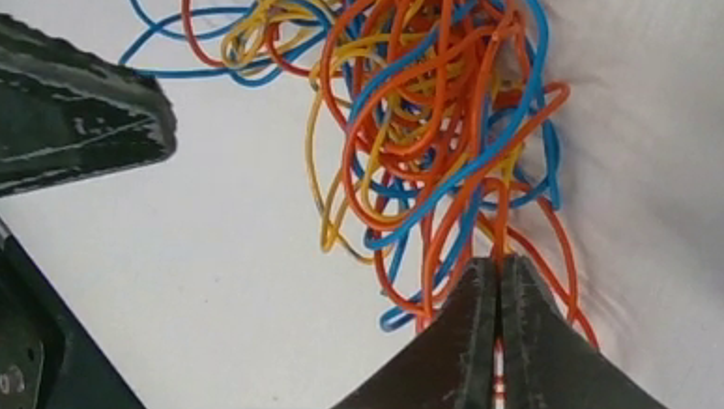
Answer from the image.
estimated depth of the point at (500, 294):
0.120 m
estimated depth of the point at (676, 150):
0.160 m
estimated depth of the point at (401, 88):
0.171 m
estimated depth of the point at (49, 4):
0.343 m
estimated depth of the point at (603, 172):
0.174 m
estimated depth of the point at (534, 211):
0.188 m
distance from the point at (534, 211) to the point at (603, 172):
0.021 m
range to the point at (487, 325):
0.105 m
